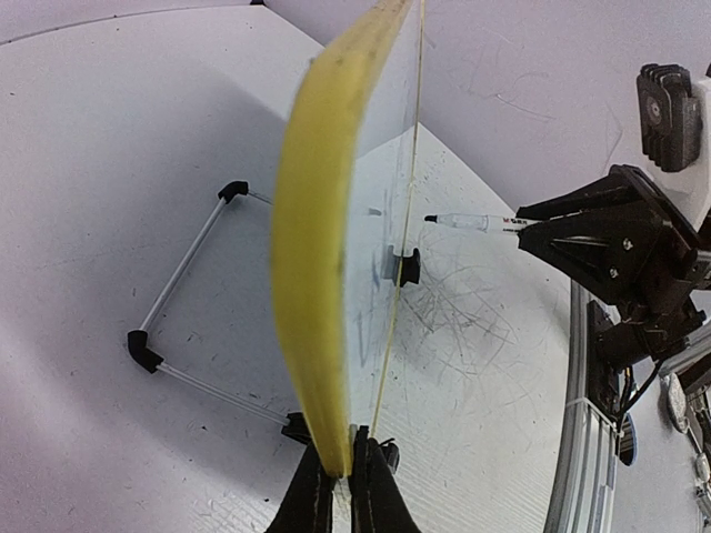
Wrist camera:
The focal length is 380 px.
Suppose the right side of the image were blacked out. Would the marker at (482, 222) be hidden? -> yes
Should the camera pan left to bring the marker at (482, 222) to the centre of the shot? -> no
